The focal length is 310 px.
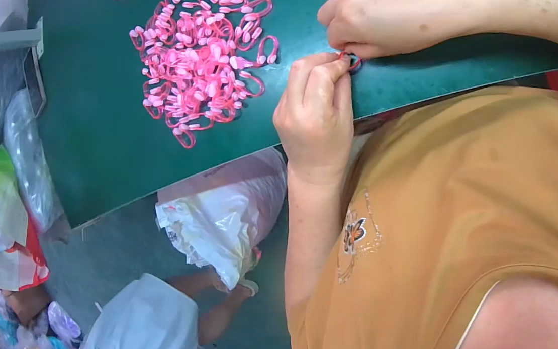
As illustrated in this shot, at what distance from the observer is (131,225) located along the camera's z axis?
1.888m

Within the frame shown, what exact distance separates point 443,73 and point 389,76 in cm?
5.8

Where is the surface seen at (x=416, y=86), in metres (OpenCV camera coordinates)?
(0.139, -0.094, 0.291)

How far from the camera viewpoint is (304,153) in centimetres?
29.6

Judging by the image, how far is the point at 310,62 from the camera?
26.1 cm

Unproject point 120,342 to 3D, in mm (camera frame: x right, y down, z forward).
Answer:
(-532, 489, 762)

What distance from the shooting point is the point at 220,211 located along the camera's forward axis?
0.886 meters

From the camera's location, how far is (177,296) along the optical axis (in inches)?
36.64

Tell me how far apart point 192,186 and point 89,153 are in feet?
1.259

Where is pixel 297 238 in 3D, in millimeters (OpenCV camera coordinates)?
(21, 76, 367)

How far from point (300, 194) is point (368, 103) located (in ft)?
0.406

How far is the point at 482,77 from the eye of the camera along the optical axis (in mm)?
260

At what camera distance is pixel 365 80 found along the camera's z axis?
1.035 ft

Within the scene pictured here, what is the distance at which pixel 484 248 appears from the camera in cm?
15.3

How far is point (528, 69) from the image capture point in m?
0.234
